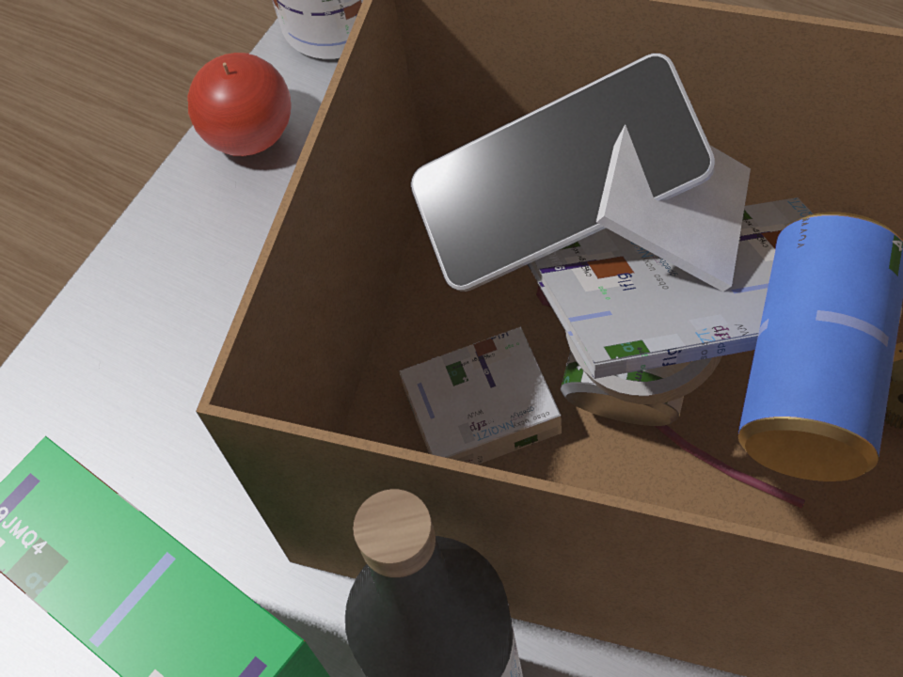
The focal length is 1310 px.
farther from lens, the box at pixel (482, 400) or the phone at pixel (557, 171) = the box
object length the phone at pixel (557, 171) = 6.3 inches
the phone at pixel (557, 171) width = 3.0 inches
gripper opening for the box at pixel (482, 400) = 3.3 inches
